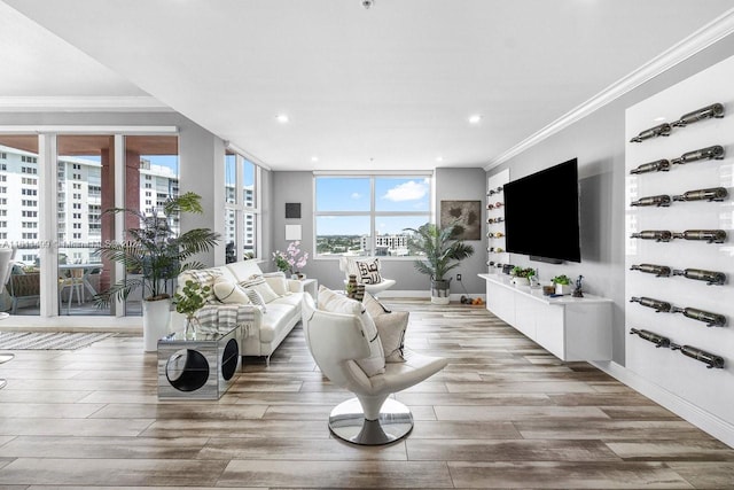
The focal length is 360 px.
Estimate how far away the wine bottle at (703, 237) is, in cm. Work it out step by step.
Opposite edges: (673, 236), (727, 236)
Physical span: about 32.8 cm
Apparent span = 727 - 673 = 54 px
Distance = focal length * physical span / apparent span = 360 * 32.8 / 54 = 218.7 cm
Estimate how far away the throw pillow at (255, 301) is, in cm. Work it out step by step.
Opposite edges: (245, 288), (265, 313)
Physical span: about 33.3 cm
Apparent span = sqrt((265 - 245)^2 + (313 - 288)^2) = 32 px
Distance = focal length * physical span / apparent span = 360 * 33.3 / 32 = 374.6 cm
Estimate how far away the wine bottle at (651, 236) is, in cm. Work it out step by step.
Opposite edges: (629, 236), (673, 236)
Physical span: about 30.8 cm
Apparent span = 673 - 629 = 44 px
Distance = focal length * physical span / apparent span = 360 * 30.8 / 44 = 252.0 cm
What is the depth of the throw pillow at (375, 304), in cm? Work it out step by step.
Opposite edges: (365, 292), (389, 314)
Physical span: about 20.3 cm
Apparent span = sqrt((389 - 365)^2 + (314 - 292)^2) = 33 px
Distance = focal length * physical span / apparent span = 360 * 20.3 / 33 = 221.5 cm
